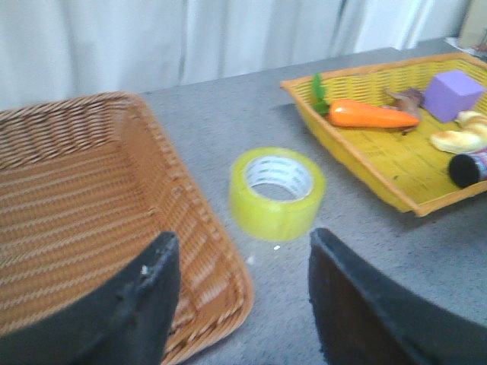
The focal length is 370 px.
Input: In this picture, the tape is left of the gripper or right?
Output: In the photo, the tape is found to the right of the gripper.
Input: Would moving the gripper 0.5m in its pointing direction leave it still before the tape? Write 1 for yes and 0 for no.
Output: 0
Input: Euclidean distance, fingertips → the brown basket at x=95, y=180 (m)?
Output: Right now, the brown basket at x=95, y=180 is 0.366m from the gripper tips.
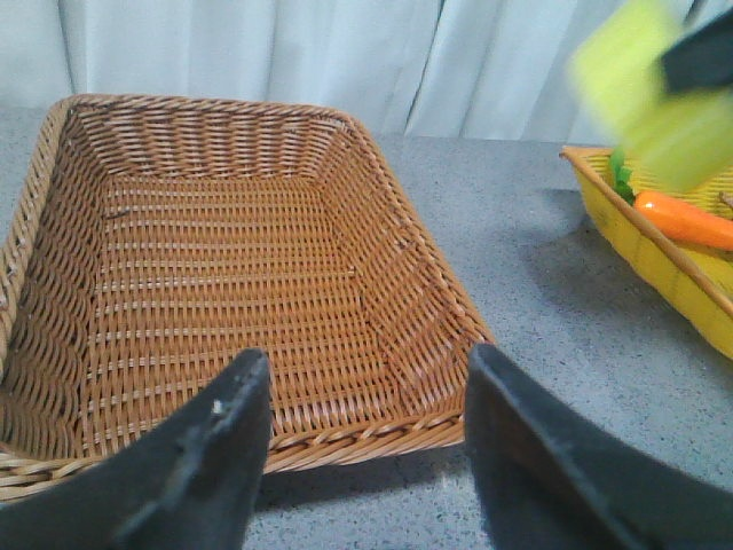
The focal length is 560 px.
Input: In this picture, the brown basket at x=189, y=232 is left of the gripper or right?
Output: In the photo, the brown basket is found to the left of the gripper.
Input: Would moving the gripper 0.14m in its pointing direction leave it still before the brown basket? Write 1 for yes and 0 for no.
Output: 1
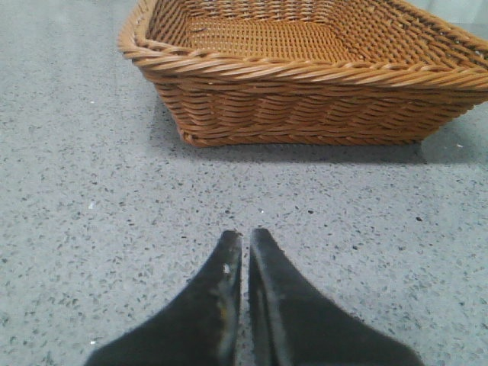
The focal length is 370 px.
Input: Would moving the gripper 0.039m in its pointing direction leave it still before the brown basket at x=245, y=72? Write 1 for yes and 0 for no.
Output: 1
